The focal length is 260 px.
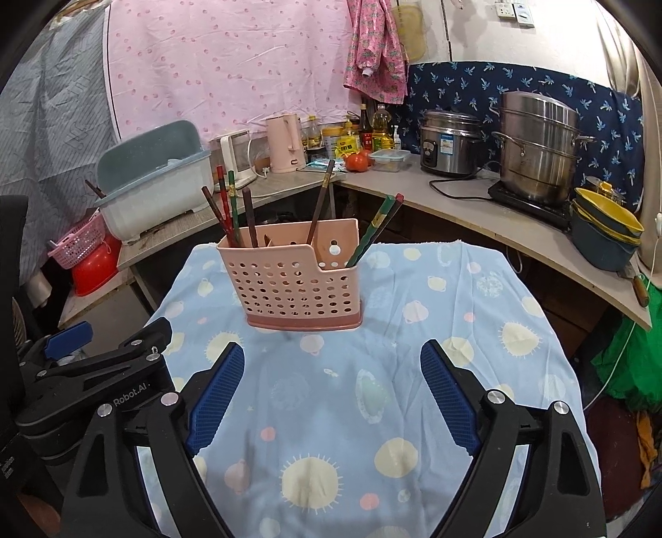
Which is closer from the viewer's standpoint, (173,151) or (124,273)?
(124,273)

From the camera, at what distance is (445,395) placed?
0.081 metres

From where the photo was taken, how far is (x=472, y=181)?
84.5 cm

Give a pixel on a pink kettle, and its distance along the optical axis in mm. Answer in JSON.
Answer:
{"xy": [286, 143], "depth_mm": 911}

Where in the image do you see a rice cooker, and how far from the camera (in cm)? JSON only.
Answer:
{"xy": [451, 143], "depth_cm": 77.5}

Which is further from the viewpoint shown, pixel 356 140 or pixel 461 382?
pixel 356 140

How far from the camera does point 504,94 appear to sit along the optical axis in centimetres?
47.6

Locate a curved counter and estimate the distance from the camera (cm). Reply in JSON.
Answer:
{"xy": [451, 203], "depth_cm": 66.4}

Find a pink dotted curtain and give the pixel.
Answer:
(232, 62)

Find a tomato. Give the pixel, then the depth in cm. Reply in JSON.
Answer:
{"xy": [358, 162], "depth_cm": 95.3}

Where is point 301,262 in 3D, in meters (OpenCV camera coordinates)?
(-0.038, -0.019, 0.311)

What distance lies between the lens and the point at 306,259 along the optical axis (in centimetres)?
30.7

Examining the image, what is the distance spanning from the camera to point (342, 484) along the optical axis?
0.200 metres

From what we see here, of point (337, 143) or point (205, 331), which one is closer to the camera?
point (205, 331)

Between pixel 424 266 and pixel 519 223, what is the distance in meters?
0.367

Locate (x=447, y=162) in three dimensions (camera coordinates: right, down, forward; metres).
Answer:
(0.432, -0.437, 0.829)

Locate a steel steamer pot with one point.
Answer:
(538,149)

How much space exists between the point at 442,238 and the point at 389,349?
0.545 m

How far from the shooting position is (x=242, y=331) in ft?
1.280

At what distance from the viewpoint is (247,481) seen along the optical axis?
7.97 inches

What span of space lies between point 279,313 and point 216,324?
0.422ft

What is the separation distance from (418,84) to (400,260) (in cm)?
108.9

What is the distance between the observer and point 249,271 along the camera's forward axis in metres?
0.332
